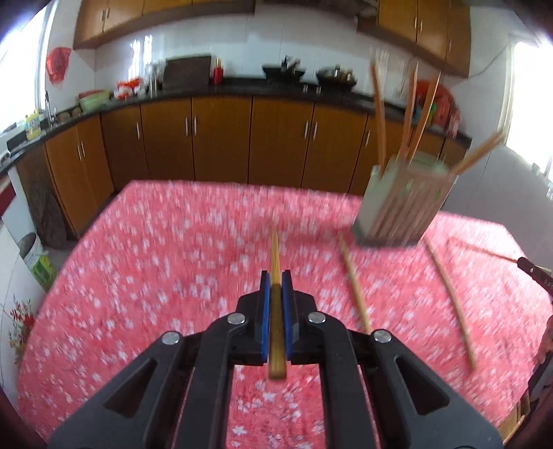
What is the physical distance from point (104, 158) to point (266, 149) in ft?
4.145

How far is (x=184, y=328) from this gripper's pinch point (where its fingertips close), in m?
0.124

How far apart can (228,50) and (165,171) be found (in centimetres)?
112.4

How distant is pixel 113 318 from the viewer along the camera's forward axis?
165 millimetres

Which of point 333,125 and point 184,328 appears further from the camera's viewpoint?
point 333,125

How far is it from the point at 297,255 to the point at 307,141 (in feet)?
3.885

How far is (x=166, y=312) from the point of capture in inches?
7.45

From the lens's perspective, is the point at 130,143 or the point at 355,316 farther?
the point at 130,143

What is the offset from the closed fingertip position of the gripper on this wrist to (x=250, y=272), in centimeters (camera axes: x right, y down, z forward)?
(-3.0, 2.1, 11.8)

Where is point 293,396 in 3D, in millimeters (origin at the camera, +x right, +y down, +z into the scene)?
(16, 149, 141)

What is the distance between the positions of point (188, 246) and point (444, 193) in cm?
38.0

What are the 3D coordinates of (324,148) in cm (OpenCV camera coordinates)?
(32.3, -51.5, 132.6)

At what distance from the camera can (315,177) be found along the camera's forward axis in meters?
1.468

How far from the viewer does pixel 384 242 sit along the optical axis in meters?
0.302

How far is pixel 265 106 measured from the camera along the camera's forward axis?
113.4cm

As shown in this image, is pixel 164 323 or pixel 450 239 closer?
pixel 164 323

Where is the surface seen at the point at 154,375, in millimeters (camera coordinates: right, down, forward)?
(-37, 46, 45)

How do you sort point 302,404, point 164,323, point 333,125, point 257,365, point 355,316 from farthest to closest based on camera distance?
point 333,125 → point 355,316 → point 164,323 → point 302,404 → point 257,365

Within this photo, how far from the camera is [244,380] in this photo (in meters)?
0.149

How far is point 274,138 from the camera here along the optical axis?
4.167 feet

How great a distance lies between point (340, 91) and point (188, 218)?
1497 millimetres

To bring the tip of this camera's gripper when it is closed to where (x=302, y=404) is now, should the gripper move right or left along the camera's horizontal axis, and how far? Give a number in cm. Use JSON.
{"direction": "right", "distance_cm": 2.3}

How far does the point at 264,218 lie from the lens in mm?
332

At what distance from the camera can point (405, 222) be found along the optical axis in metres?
0.276

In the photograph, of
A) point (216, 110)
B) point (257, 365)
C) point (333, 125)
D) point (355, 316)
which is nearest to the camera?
point (257, 365)

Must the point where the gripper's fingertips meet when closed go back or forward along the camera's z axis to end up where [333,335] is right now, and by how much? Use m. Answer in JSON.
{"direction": "back", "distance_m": 0.063}

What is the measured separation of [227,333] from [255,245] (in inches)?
8.58
